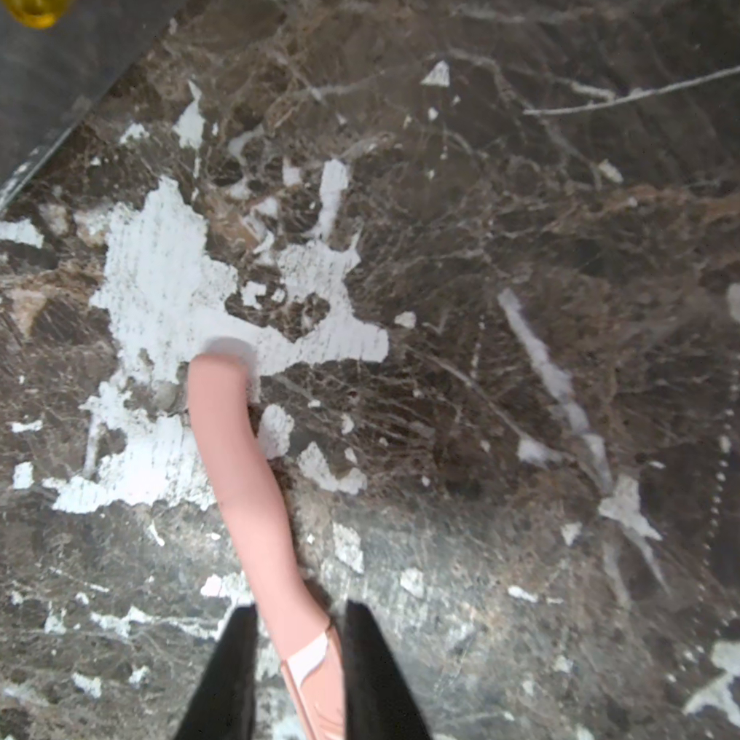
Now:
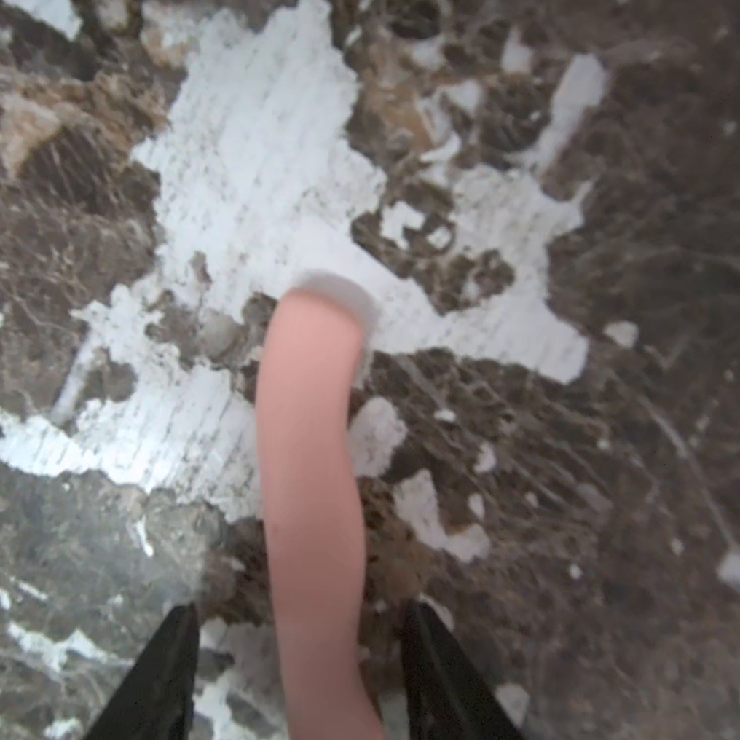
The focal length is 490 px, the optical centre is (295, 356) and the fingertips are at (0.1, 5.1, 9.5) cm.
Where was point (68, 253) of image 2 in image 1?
[68, 372]
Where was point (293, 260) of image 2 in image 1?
[197, 336]
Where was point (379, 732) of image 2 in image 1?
[326, 618]
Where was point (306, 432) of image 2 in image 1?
[226, 443]
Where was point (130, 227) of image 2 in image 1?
[99, 346]
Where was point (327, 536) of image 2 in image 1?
[258, 500]
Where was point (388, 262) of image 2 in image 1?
[252, 320]
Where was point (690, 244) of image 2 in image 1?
[430, 252]
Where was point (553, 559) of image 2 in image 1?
[409, 476]
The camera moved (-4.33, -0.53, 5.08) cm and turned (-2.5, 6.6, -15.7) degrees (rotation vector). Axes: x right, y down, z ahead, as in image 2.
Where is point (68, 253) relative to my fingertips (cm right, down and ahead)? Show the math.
Same point in image 1: (68, 372)
Lens distortion: small
With the camera's turn undone = (68, 372) rotated by (2.5, -6.6, 15.7) degrees = (3, 277)
Shift in x = 3 - 68 = -65 px
Pixels from centre = 3 - 295 = -292 px
Depth = (focal length · move right - pixels from centre · move ahead) / shift = (490 · (-4.33) - (-292) · 5.08) / (-65) = (-2121.7 - (-1483.36)) / (-65) = -638.34 / (-65) = 9.8 cm
Right of the camera ≈ -4.6 cm
Down from the camera ≈ -1.9 cm
From the fingertips = (right, down, depth) - fingertips = (-4.6, -1.9, 9.8) - (0.1, 5.1, 9.5) = (-4.7, -7.0, 0.3) cm
Between the fingers? no
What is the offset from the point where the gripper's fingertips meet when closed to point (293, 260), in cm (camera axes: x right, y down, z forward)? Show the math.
Same point in image 1: (197, 336)
Lens distortion: small
With the camera's turn undone = (197, 336) rotated by (2.5, -6.6, 15.7) degrees = (149, 279)
Shift in x = 149 - 293 = -144 px
Pixels from centre = 149 - 295 = -146 px
Depth = (focal length · move right - pixels from centre · move ahead) / shift = (490 · (-4.33) - (-146) · 5.08) / (-144) = (-2121.7 - (-741.68)) / (-144) = -1380.02 / (-144) = 9.6 cm
Right of the camera = (x - centre x) · depth / focal length = (293 - 295) · 9.6 / 490 = 0.0 cm
Down from the camera = (y - centre y) · depth / focal length = (260 - 356) · 9.6 / 490 = -1.9 cm
From the fingertips = (right, down, depth) - fingertips = (0.0, -1.9, 9.6) - (0.1, 5.1, 9.5) = (-0.1, -7.0, 0.1) cm
Between the fingers? no
